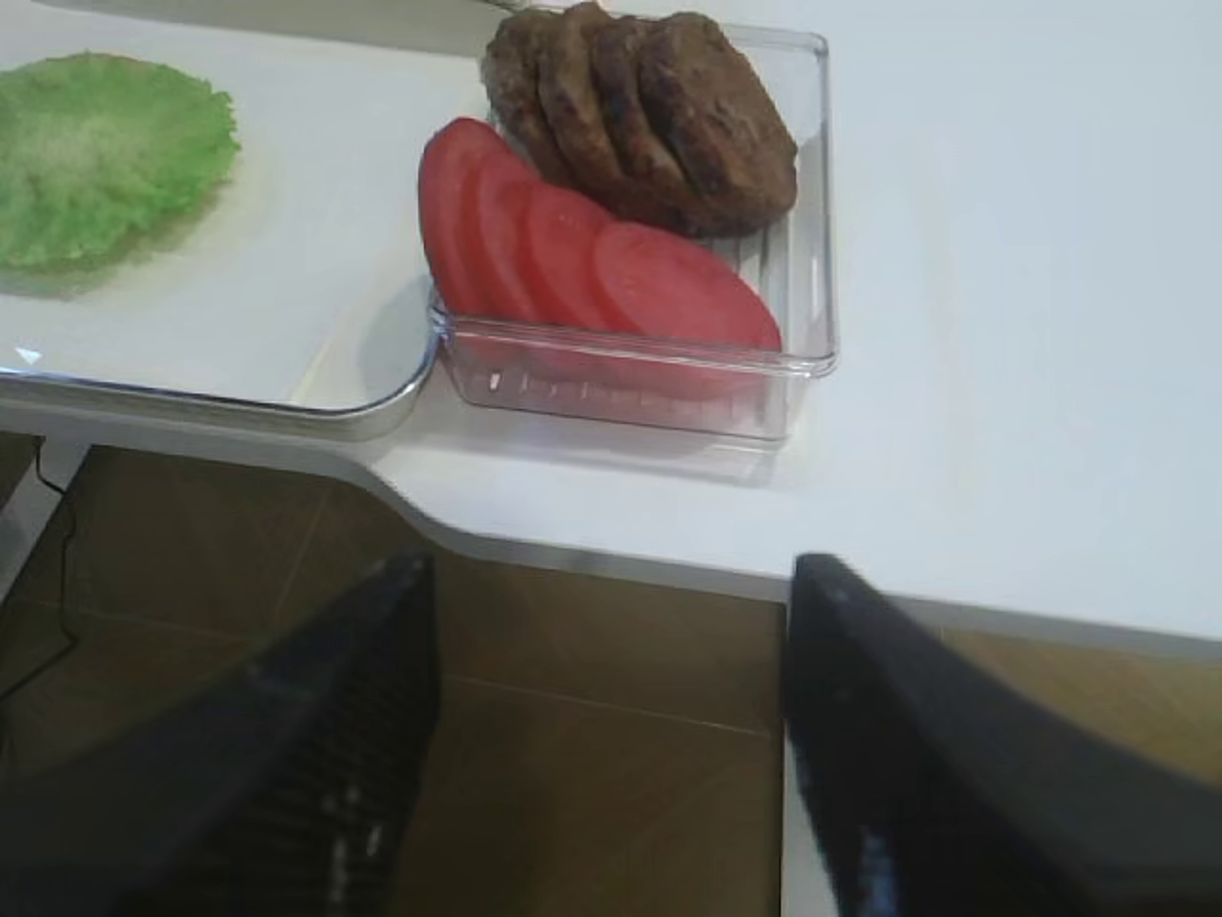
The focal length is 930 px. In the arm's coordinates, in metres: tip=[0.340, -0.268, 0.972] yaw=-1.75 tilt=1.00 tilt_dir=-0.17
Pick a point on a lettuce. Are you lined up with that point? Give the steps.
Lettuce: pixel (105, 155)
Spot straight below the gripper: (616, 869)
Offset right in the picture ≈ -0.203 m
Offset up in the picture ≈ 0.255 m
Picture right, in the arm's axes = (cos(yaw), sin(yaw)) = (cos(-1.75), sin(-1.75)) = (-0.178, -0.984)
Picture up, in the arm's axes = (-sin(yaw), cos(yaw)) = (0.984, -0.178)
Move = offset right × picture right + offset up × picture up = -0.203 × (-0.178, -0.984) + 0.255 × (0.984, -0.178) = (0.287, 0.154) m
Target = tip + move = (0.340, -0.268) + (0.287, 0.154) = (0.627, -0.114) m
Length of the move = √(0.287² + 0.154²) = 0.326 m
Lined up (within 0.02 m)? 0.326 ≥ 0.02, so no
